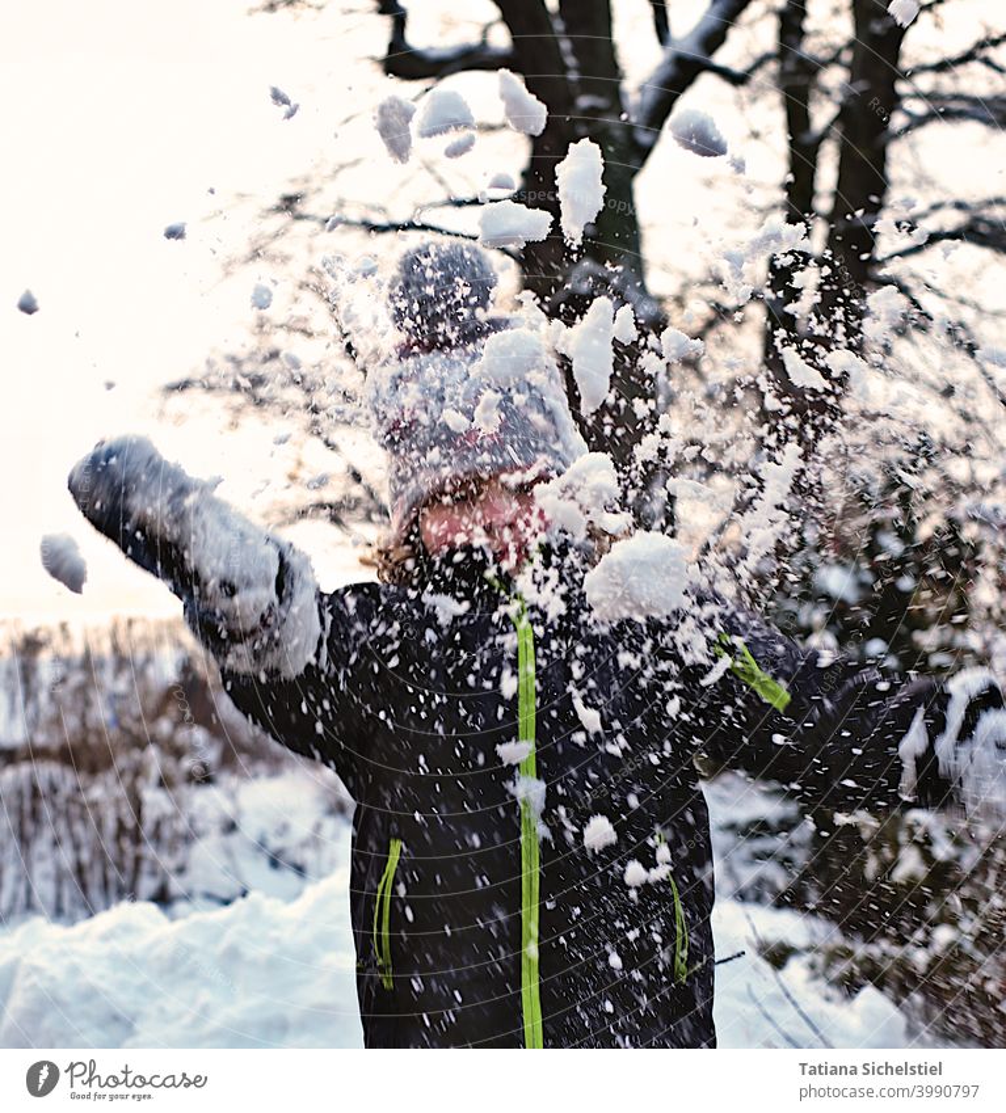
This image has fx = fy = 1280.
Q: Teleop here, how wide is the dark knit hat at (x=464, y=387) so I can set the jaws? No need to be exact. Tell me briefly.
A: The dark knit hat at (x=464, y=387) is roughly 0.2 metres across.
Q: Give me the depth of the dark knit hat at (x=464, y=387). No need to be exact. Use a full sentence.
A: From the lens, the dark knit hat at (x=464, y=387) is about 1.3 metres away.
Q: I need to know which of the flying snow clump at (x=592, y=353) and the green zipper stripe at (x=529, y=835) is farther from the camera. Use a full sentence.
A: Of the pair the flying snow clump at (x=592, y=353) and the green zipper stripe at (x=529, y=835), the one farther out is the flying snow clump.
